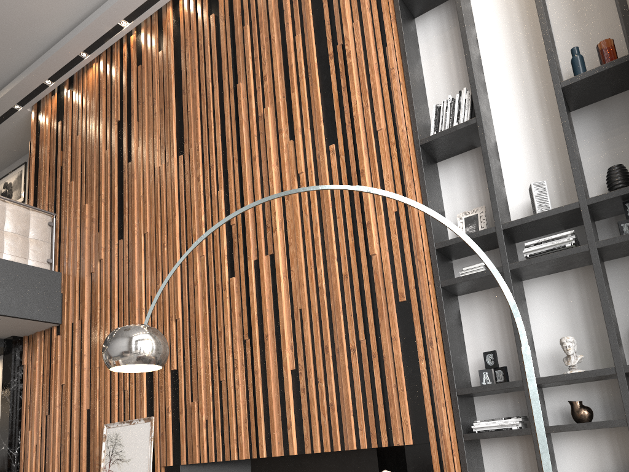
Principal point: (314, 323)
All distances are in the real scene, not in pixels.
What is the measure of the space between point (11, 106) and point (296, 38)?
4.56 m

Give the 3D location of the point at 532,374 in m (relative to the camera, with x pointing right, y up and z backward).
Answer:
(0.96, -0.22, -2.37)

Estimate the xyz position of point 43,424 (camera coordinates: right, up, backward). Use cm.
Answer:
(-297, -111, -591)

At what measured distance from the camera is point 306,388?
403 centimetres

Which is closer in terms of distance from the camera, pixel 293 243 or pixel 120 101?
pixel 293 243

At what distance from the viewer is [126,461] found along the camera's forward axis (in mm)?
4960

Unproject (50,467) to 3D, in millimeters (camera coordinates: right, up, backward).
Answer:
(-2805, -1524, -5702)

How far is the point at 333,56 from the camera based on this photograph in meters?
4.33

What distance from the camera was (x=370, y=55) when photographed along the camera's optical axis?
4110mm

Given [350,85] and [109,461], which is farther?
[109,461]

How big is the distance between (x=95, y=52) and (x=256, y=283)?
12.9ft

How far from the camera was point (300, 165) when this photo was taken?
4.32 metres

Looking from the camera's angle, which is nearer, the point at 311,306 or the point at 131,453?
the point at 311,306

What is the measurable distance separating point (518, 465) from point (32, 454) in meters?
5.06

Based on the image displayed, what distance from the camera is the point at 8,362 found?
6.28 meters

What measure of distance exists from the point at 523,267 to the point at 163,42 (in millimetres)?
4559

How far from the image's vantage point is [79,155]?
629 centimetres

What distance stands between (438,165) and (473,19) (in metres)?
1.16

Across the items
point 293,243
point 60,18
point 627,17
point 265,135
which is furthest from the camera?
point 60,18

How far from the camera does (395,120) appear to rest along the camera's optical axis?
3933 mm

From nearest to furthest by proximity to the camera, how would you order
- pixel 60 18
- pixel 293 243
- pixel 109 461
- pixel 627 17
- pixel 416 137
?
pixel 627 17, pixel 416 137, pixel 293 243, pixel 109 461, pixel 60 18

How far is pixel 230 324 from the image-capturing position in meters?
4.56

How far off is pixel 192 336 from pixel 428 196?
2346 mm
